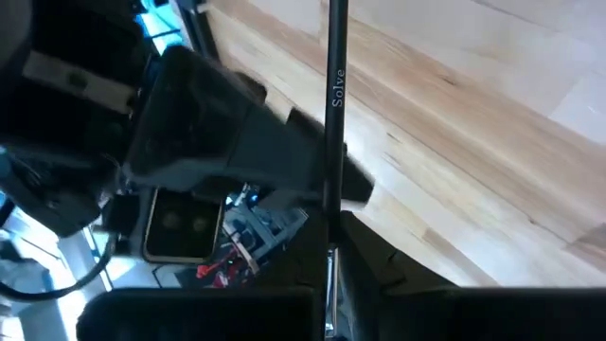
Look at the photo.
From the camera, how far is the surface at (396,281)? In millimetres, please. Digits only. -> 60
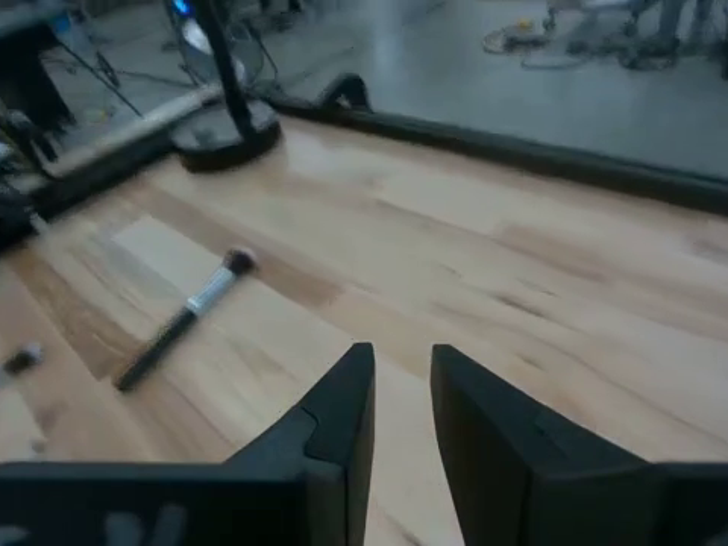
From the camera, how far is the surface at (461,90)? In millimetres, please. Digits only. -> 2669
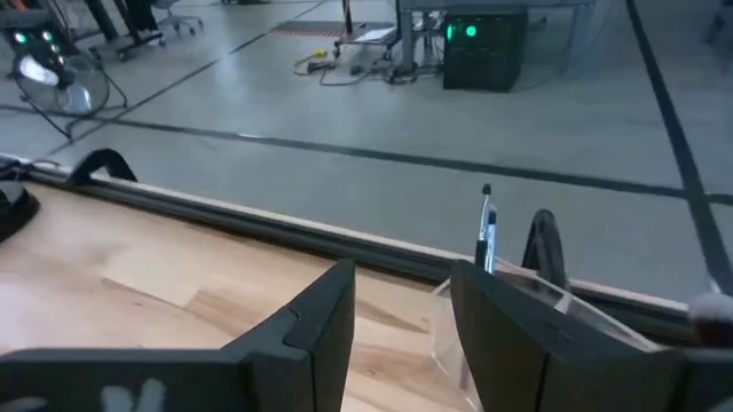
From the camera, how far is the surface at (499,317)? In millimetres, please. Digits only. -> 74
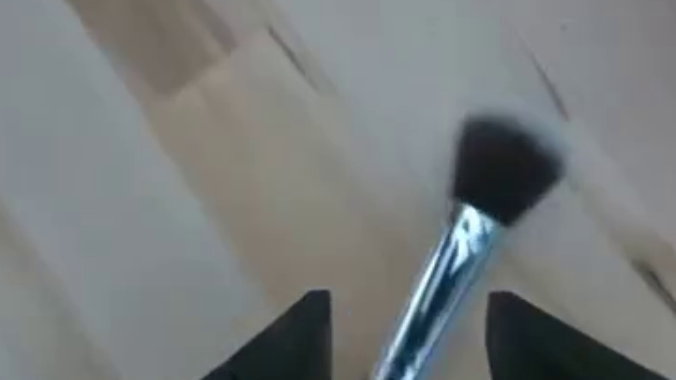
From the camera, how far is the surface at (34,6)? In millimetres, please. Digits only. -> 158
